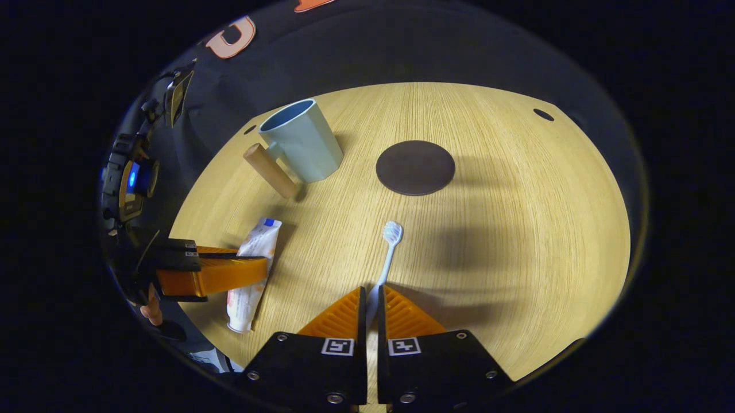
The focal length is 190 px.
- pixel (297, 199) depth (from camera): 224 mm
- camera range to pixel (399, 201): 186 mm
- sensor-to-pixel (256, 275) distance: 144 mm
